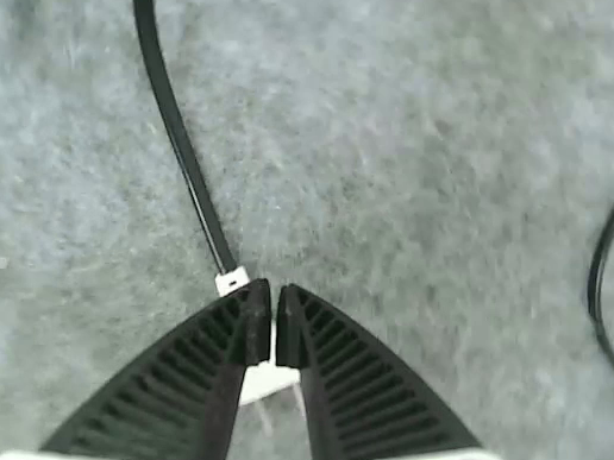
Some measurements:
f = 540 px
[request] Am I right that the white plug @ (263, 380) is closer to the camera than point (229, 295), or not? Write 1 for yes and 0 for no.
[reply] 0
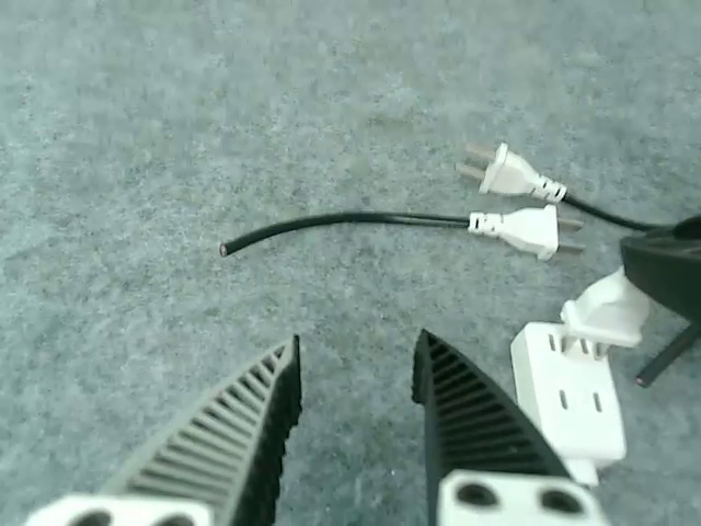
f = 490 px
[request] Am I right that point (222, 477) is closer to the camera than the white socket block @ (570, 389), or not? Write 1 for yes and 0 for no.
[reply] 1
